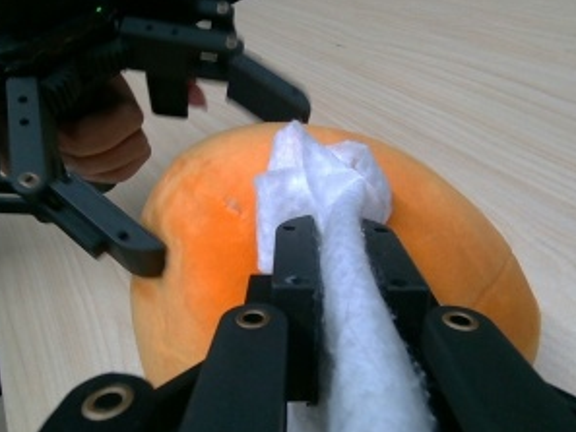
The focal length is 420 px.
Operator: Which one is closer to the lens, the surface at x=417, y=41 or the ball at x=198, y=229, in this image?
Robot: the ball at x=198, y=229
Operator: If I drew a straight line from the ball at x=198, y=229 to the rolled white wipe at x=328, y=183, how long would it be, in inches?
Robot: 1.5 inches
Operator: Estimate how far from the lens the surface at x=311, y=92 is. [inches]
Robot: 13.9 inches
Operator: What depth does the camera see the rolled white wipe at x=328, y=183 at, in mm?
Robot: 112 millimetres
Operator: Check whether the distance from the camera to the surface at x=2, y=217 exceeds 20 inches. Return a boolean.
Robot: false
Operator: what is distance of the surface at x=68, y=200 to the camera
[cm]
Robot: 13.1 centimetres
